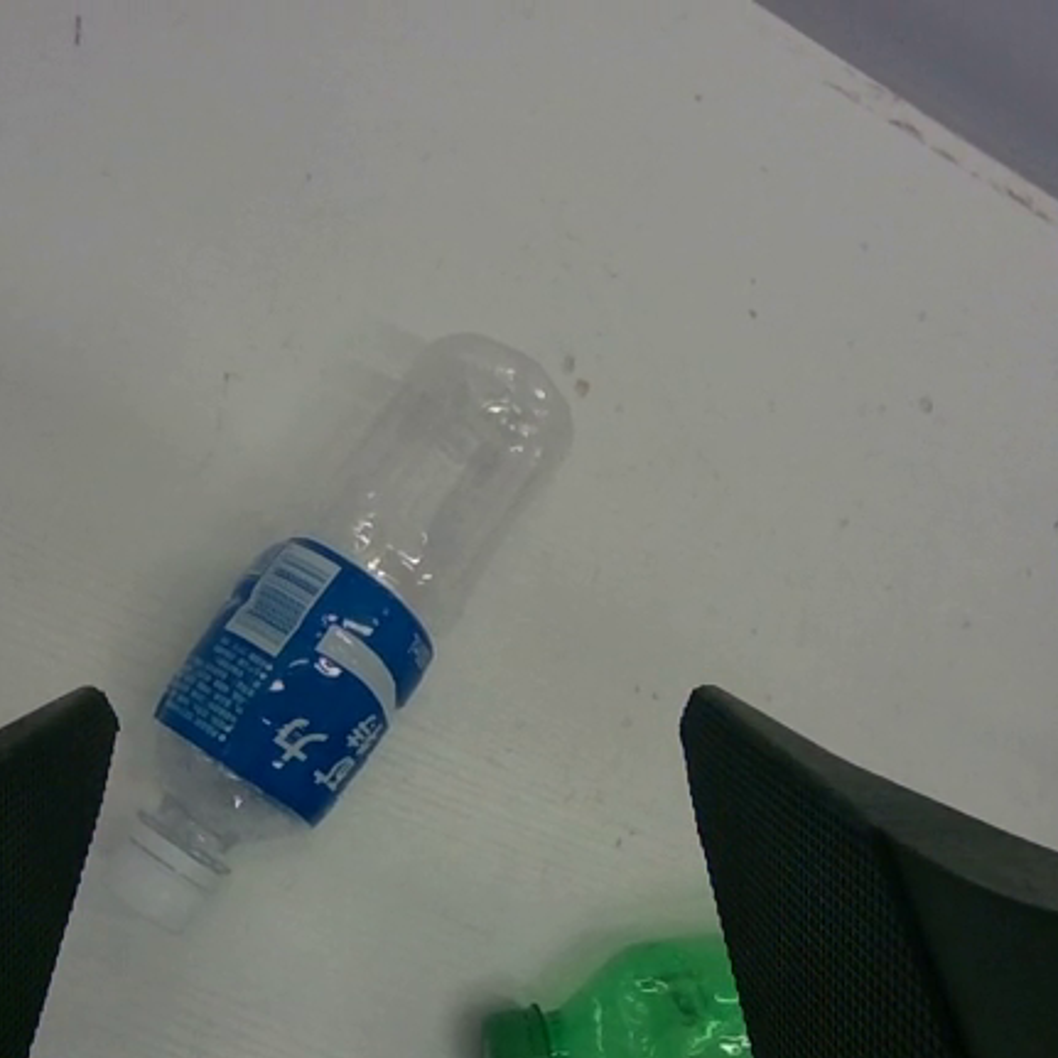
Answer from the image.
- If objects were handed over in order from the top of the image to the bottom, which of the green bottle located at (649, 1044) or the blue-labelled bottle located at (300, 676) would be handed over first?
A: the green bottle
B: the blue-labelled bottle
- B: the blue-labelled bottle
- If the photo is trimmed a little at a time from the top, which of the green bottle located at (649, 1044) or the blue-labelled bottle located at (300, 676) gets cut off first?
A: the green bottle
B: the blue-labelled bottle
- B: the blue-labelled bottle
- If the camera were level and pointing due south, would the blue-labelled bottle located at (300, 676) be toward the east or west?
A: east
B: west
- A: east
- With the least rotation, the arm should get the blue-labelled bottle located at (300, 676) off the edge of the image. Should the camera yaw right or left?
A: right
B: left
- A: right
